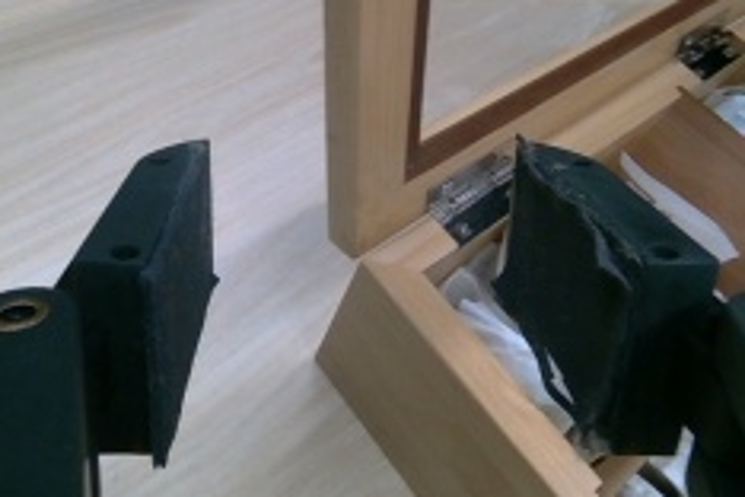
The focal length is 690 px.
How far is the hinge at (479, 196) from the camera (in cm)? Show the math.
Real size ≈ 1.9 cm
Edge pixels: (462, 169), (495, 220)
Size in the image = √((495 − 462)² + (220 − 169)²) = 61 px
Depth = focal length × real size ÷ size in the image = 690 × 1.9 ÷ 61 = 21.5 cm
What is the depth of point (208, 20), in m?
0.34
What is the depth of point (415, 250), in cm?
19.3
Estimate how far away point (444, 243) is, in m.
0.20
